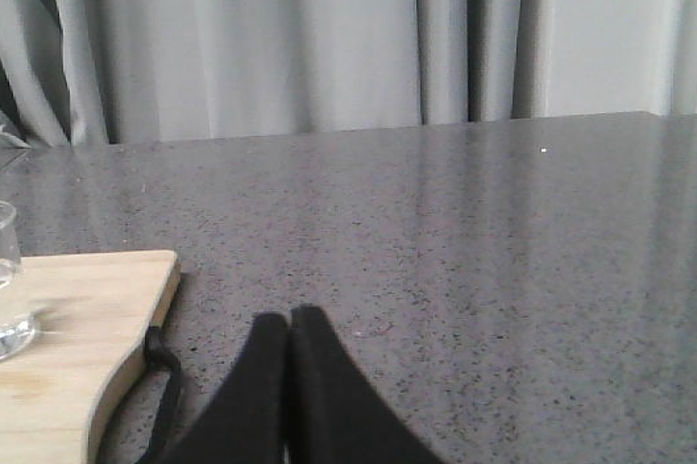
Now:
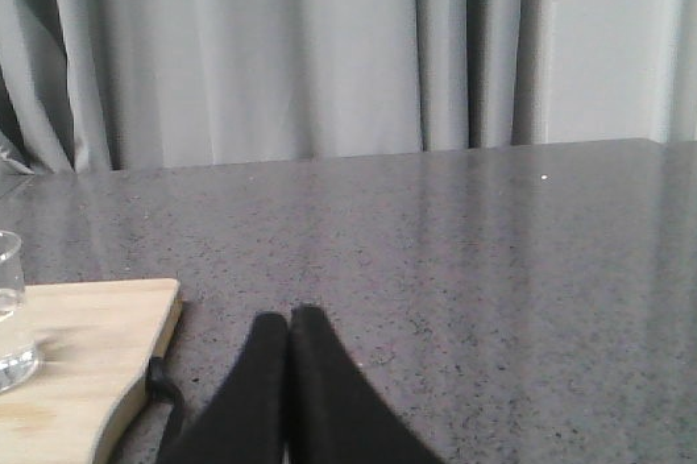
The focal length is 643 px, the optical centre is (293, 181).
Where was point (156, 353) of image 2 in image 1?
[153, 323]
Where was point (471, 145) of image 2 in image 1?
[470, 119]
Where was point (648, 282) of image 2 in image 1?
[648, 253]
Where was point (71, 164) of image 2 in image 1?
[68, 138]
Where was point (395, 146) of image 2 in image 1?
[394, 120]
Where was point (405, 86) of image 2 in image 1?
[404, 59]
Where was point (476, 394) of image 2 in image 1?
[474, 362]
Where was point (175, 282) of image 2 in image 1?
[173, 254]
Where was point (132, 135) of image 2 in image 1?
[129, 109]
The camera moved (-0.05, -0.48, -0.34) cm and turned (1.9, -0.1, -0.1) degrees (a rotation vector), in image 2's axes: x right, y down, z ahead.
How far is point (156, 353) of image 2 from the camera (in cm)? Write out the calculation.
In image 1: (153, 323)
Lens distortion: small
Corrected for the turn = (153, 323) rotated by (-1.9, 0.1, 0.1) degrees = (153, 345)
Shift in y = 345 - 353 = -8 px, too small to triangulate
Estimated depth ≈ 32.1 cm
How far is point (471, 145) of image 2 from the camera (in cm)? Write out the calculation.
In image 1: (470, 119)
Lens distortion: small
Corrected for the turn = (470, 119) rotated by (-1.9, 0.1, 0.1) degrees = (471, 141)
Shift in y = 141 - 145 = -4 px, too small to triangulate
Estimated depth ≈ 72.5 cm
